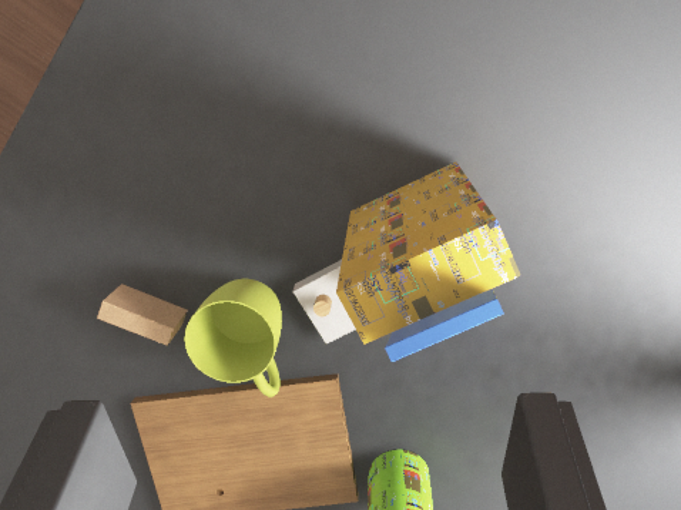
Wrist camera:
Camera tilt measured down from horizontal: 71 degrees
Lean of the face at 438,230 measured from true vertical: 0 degrees
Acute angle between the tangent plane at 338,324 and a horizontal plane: 0 degrees
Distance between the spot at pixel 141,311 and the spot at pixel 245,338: 10 cm
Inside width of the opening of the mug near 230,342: 8 cm
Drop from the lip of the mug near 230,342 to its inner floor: 7 cm
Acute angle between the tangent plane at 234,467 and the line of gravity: 90 degrees
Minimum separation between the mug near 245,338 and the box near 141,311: 2 cm
